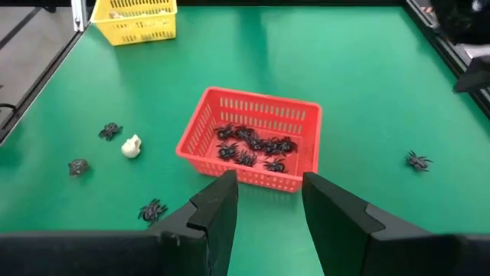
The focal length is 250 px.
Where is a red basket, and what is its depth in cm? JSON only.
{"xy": [200, 126], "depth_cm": 31.8}
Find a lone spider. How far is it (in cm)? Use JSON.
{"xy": [417, 160], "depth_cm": 33.3}
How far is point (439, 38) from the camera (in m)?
0.492
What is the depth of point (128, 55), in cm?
48.1
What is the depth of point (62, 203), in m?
0.297
